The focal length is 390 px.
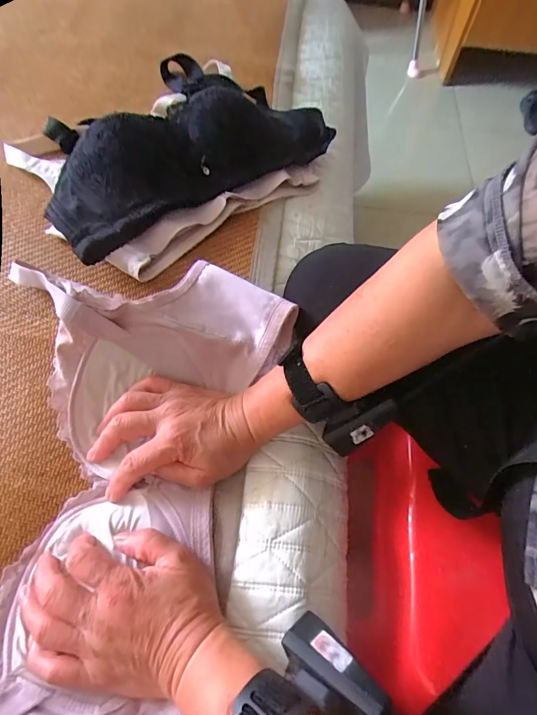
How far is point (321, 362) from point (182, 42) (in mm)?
592

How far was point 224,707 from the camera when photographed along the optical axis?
216 millimetres

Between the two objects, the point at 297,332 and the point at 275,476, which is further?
the point at 297,332

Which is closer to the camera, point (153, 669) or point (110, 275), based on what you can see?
point (153, 669)

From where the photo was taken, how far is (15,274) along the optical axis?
0.341 metres

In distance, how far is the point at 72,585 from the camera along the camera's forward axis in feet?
0.862

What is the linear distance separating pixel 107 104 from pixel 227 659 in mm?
623

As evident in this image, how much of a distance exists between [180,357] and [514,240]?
26.4 centimetres

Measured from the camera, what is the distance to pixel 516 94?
1.468m

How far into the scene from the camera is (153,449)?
0.298 meters

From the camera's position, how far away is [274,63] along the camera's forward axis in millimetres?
598

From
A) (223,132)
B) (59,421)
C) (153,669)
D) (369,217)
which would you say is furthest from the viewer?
(369,217)

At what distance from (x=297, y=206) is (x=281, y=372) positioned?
26.7cm

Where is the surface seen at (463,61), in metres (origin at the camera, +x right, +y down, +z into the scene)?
(0.754, -1.148, 1.512)

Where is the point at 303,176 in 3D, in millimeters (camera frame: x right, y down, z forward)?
(44, -228, 491)

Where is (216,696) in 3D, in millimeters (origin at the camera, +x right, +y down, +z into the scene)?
(-29, 193, 222)

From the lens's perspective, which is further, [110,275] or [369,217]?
[369,217]

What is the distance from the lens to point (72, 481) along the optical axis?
318 millimetres

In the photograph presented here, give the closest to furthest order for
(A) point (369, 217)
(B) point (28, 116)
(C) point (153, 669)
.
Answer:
(C) point (153, 669)
(B) point (28, 116)
(A) point (369, 217)

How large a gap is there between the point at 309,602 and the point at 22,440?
26.3cm

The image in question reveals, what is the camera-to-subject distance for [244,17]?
624mm

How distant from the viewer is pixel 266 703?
210 millimetres

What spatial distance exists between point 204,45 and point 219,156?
30.6 centimetres
